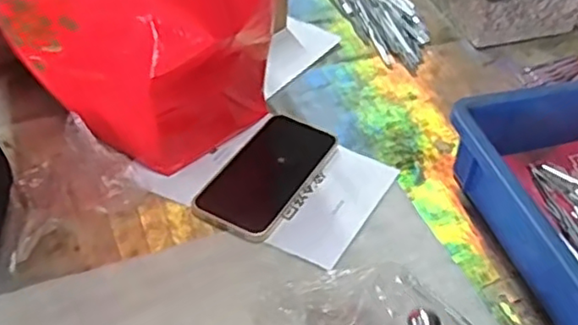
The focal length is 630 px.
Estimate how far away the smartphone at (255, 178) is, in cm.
57.7
